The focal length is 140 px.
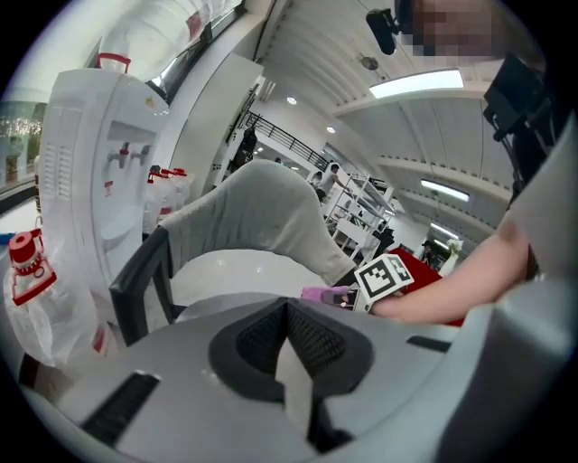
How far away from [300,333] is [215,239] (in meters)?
0.30

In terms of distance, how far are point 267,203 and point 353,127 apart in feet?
12.27

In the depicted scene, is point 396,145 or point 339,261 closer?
point 339,261

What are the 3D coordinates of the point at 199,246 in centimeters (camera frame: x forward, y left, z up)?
(26.7, 19.2, -2.8)

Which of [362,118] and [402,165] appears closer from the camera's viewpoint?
[362,118]

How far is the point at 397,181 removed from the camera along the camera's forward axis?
3.71 metres

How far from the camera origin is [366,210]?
145.70 inches

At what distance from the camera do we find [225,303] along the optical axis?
1.006ft

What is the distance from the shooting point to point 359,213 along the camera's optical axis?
3.42 meters

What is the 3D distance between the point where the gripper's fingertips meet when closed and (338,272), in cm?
36.7

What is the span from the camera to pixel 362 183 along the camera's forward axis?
3.17 metres

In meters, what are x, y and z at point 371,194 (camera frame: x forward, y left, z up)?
(3.634, -2.529, 1.162)

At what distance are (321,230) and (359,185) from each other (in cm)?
379.8

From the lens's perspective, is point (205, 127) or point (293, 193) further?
point (205, 127)

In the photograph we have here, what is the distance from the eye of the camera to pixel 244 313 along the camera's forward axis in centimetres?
8.1

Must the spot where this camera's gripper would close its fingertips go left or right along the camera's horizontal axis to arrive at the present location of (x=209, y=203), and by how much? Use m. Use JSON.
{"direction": "left", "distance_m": 0.168}

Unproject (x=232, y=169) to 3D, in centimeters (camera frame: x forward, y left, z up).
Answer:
(273.5, 120.8, 141.5)

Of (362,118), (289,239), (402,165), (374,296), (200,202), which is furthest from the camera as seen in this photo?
(402,165)

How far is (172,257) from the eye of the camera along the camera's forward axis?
0.18m

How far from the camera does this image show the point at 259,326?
0.07m

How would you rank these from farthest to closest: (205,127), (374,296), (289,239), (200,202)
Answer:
(205,127) > (289,239) > (200,202) > (374,296)

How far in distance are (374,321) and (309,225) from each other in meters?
0.40

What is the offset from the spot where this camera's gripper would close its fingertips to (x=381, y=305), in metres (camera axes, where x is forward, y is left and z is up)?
(0.087, -0.158, -0.073)

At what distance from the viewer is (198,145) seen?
105.9 centimetres

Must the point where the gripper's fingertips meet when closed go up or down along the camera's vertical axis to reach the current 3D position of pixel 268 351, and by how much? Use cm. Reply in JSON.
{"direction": "down", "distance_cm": 3.1}

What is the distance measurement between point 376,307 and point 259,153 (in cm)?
632.3

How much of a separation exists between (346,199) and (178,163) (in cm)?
368.3
